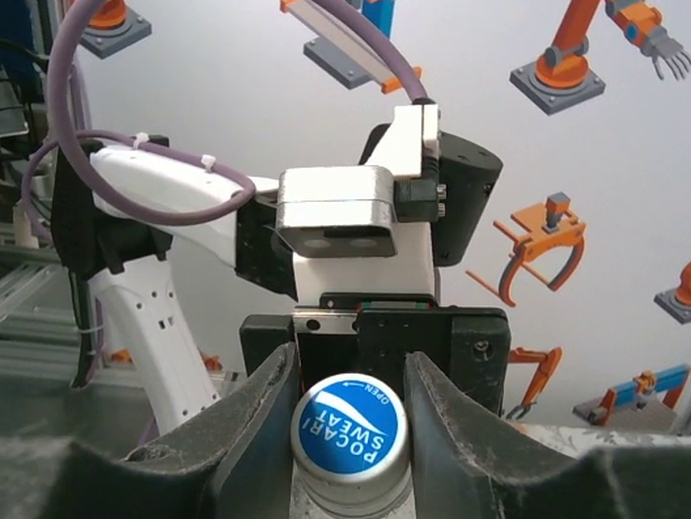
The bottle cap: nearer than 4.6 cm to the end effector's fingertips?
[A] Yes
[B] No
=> A
